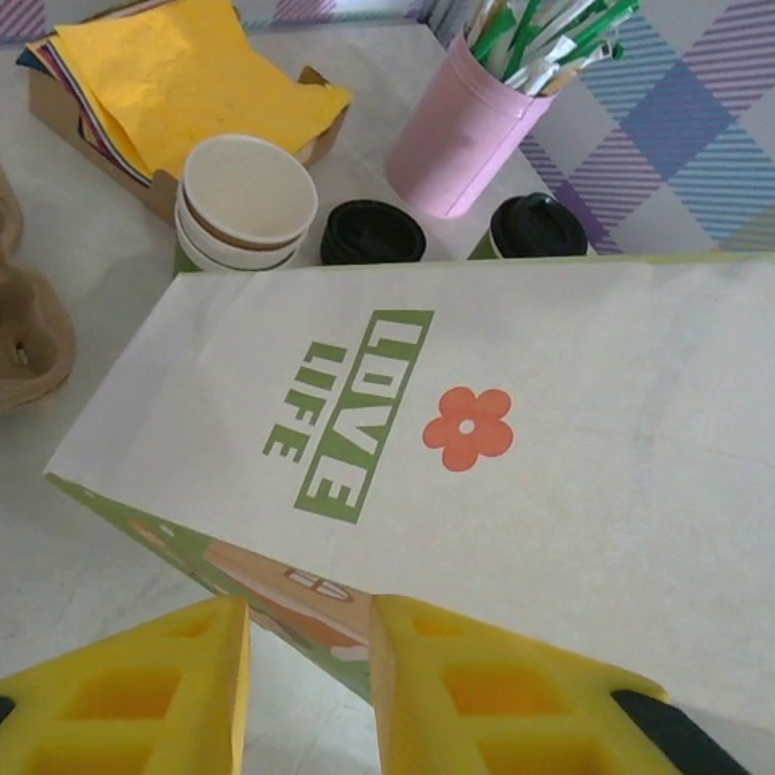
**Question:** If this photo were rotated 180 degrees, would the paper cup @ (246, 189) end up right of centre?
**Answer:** yes

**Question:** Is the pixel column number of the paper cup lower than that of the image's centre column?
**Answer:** yes

